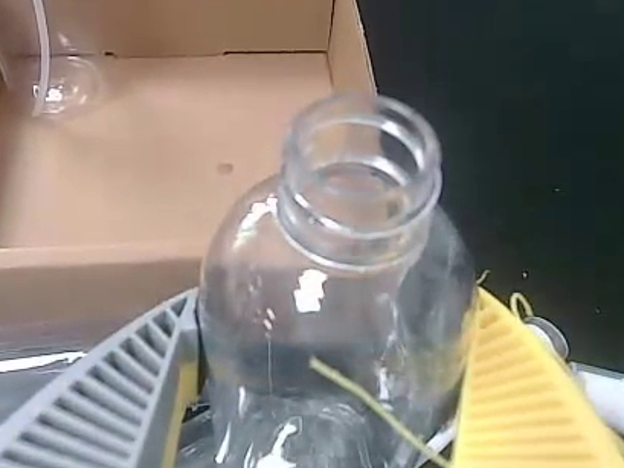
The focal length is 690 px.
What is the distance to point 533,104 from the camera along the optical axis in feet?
1.062

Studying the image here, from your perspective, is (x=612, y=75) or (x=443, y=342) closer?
(x=443, y=342)

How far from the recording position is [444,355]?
102 millimetres

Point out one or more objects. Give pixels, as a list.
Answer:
- cardboard box (142, 244)
- upright clear bottle (333, 275)

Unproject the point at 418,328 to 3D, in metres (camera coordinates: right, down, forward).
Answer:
(0.015, 0.013, 0.099)

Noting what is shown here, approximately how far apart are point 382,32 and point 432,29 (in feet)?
0.086

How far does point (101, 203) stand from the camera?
27.3 centimetres

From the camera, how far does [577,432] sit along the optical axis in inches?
3.55

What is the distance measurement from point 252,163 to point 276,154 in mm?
11

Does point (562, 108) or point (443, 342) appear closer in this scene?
point (443, 342)

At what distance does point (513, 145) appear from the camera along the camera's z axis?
30.9cm

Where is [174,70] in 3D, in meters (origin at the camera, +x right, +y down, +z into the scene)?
(-0.064, -0.076, 0.318)

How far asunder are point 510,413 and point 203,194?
0.200 metres

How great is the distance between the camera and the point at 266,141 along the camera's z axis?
29.6cm

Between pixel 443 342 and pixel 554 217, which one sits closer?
pixel 443 342

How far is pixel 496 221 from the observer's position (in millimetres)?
285

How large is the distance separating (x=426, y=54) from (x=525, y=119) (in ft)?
0.194

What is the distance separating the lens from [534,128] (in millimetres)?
315
